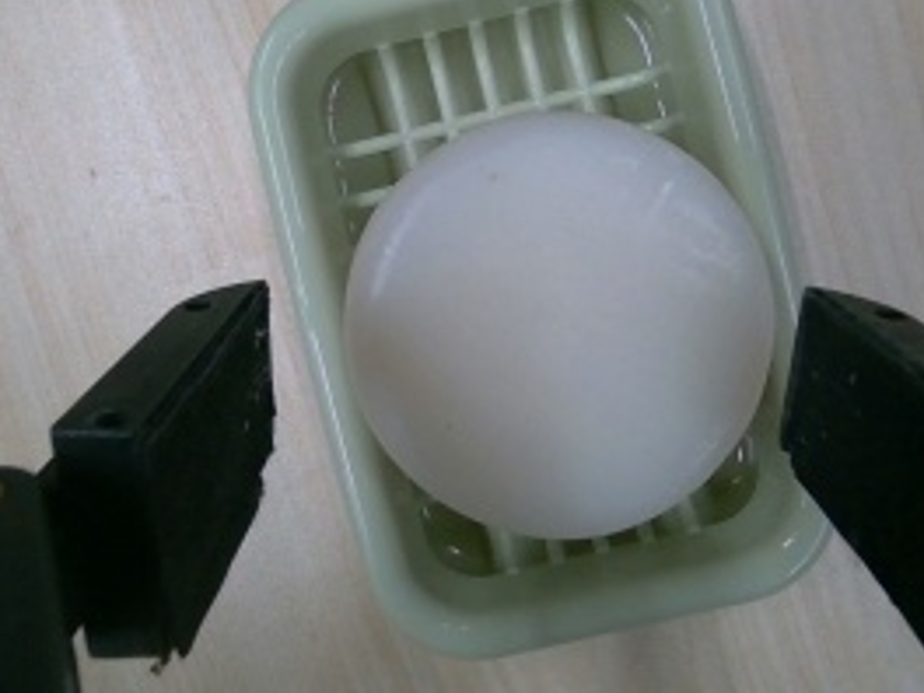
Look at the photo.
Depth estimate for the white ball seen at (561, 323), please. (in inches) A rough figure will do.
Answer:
~4 inches.
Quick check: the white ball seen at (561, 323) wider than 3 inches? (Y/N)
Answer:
N.
